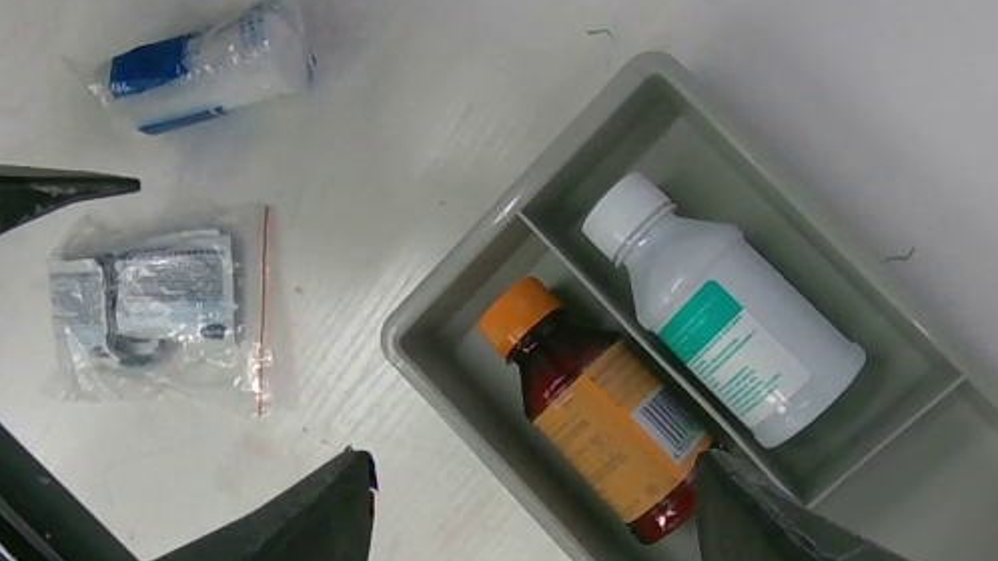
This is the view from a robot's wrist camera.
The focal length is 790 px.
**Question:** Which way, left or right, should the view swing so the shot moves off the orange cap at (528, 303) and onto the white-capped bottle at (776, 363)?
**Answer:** right

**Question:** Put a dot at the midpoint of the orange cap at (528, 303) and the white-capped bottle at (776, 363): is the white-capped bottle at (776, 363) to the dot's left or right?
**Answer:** right

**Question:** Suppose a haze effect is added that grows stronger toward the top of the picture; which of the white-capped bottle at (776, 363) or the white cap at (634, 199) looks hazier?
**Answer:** the white cap

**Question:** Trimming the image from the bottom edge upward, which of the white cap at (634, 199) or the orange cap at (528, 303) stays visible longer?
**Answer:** the white cap

